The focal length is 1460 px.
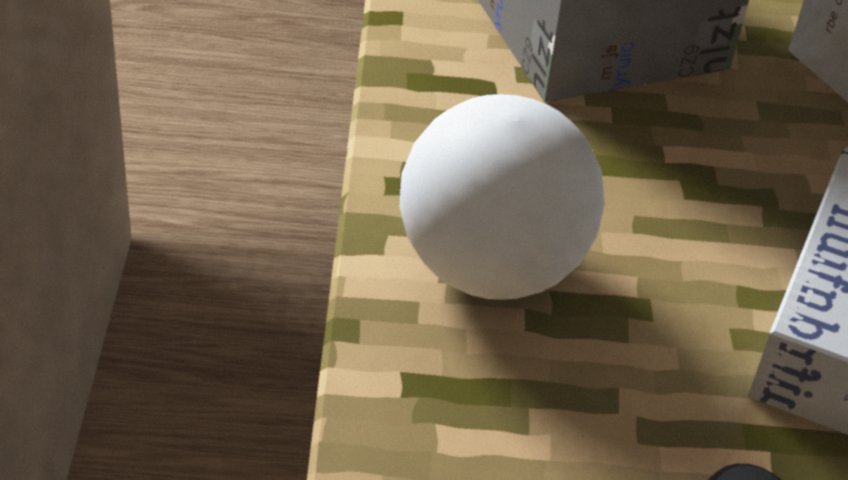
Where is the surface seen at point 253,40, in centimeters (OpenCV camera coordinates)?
(-18.7, -21.9, 159.9)

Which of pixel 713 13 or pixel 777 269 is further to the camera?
pixel 713 13

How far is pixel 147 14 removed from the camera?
162.0 centimetres

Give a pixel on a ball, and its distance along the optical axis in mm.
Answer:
(502, 197), 377 mm

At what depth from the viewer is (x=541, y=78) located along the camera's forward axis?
48.1 centimetres

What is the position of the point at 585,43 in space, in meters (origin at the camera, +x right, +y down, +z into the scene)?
(0.052, -0.063, 0.471)

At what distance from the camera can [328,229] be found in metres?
1.393

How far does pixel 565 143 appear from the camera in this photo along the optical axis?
15.20 inches

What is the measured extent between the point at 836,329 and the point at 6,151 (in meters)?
0.647

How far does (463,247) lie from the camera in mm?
383

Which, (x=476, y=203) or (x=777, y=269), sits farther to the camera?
(x=777, y=269)

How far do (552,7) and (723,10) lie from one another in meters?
0.062

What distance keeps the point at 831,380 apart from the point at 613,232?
0.087m

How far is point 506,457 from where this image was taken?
0.376 m

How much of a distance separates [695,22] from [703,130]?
36 mm

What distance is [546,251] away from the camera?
384mm

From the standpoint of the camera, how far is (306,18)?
163.6cm

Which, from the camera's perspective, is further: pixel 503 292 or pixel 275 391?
pixel 275 391
